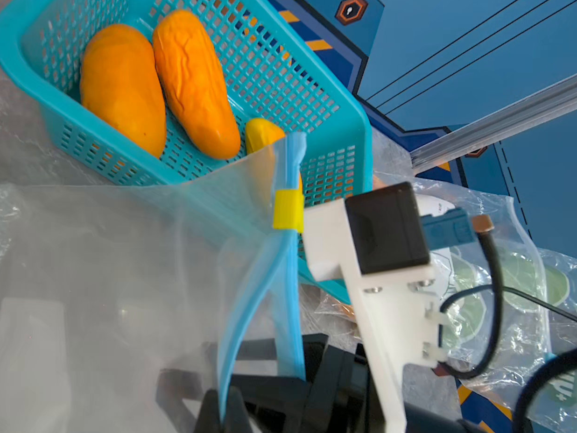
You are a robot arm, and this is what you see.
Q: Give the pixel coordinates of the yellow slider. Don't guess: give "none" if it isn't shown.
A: column 288, row 210
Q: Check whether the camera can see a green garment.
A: No
